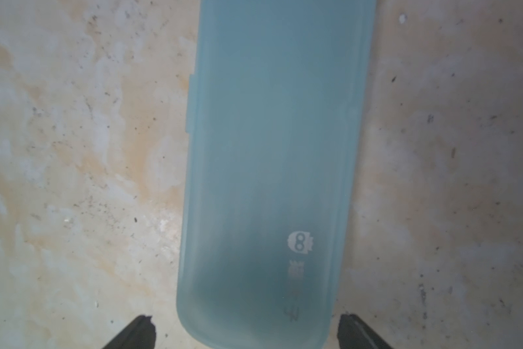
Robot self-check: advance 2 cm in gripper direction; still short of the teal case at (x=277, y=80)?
yes

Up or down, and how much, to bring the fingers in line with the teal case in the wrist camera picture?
up 8.4 cm

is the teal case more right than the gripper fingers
yes

